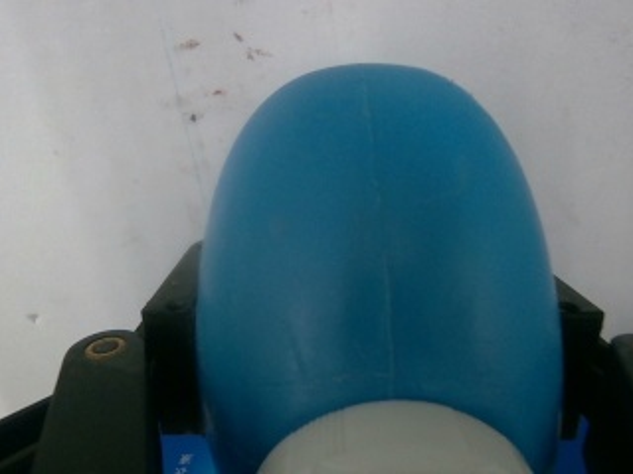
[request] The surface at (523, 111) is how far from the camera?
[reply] Its depth is about 20.0 cm.
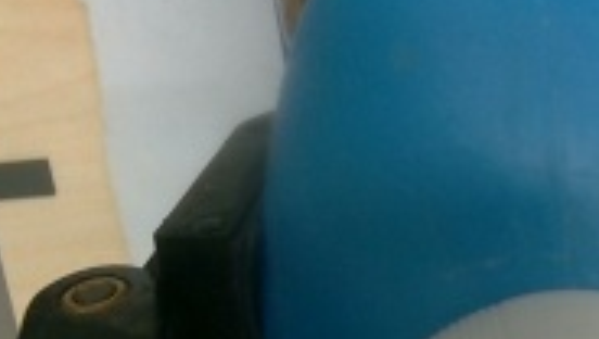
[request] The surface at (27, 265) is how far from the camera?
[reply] Its depth is about 44.8 cm.
